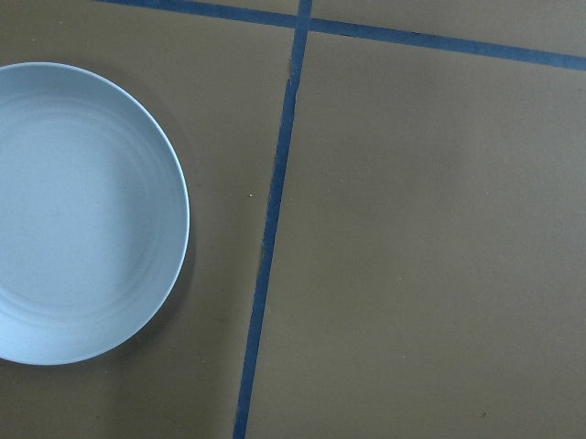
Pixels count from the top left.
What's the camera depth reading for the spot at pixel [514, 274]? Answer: 33.9 centimeters
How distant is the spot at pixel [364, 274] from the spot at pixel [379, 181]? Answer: 7.6 centimeters
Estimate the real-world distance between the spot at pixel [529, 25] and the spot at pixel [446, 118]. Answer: 9.7 centimeters
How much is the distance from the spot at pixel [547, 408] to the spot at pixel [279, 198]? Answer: 27.6 centimeters
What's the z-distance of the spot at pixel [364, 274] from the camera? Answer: 34.2 centimeters
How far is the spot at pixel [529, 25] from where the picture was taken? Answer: 33.0 centimeters
